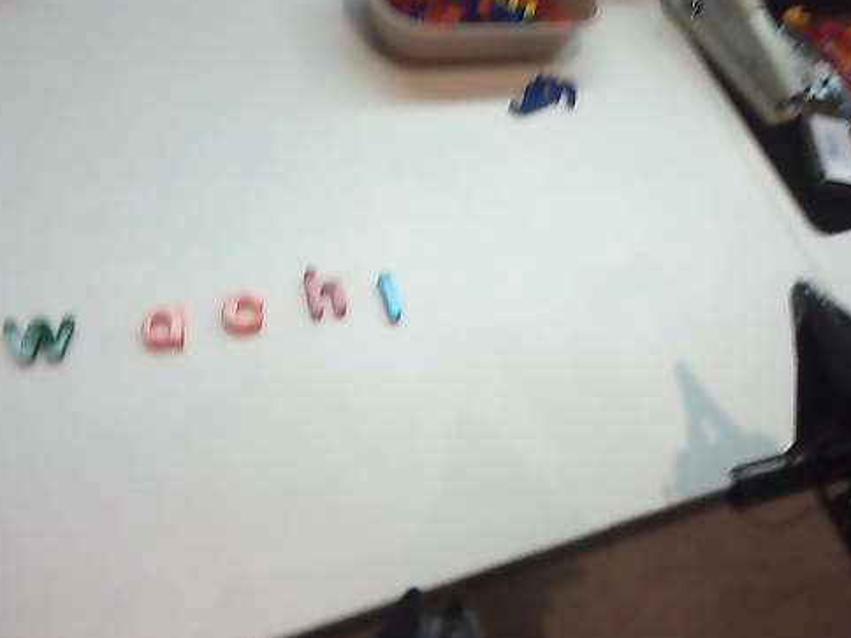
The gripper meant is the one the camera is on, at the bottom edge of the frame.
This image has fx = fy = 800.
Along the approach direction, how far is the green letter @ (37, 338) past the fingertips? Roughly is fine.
28 cm
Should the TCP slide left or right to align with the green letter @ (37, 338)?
left
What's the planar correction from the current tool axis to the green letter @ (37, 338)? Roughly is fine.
left: 23 cm / down: 13 cm
